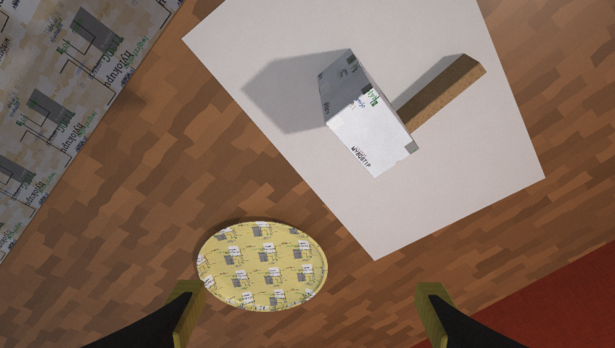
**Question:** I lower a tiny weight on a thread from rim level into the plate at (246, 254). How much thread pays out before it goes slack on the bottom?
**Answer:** 1.2 centimeters

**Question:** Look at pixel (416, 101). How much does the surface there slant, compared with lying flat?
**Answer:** 90°

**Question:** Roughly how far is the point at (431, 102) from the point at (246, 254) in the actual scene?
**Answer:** 32.8 centimeters

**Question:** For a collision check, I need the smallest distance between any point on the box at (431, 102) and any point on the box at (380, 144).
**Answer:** 2.2 centimeters

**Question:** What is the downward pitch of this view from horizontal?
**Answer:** 57°

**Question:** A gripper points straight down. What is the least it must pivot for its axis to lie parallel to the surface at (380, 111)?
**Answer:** 90°

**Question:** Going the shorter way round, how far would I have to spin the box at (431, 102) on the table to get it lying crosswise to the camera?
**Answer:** 46°

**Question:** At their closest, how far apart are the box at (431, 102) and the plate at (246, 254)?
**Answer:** 19.5 centimeters

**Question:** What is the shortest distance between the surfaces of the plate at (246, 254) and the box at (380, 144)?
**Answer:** 16.7 centimeters

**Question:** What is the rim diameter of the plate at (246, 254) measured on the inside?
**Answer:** 18.3 centimeters

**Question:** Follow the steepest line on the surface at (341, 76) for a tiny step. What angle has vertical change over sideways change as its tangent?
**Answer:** 90°

